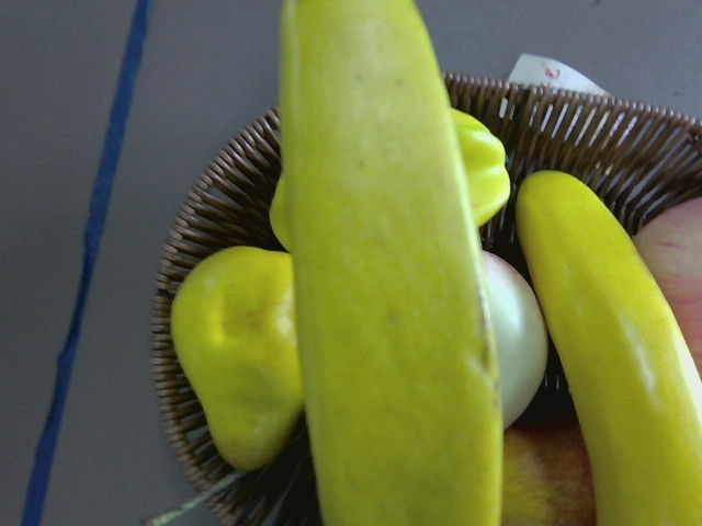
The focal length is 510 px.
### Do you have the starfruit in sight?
yes

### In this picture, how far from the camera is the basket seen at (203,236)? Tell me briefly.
Depth: 9.2 inches.

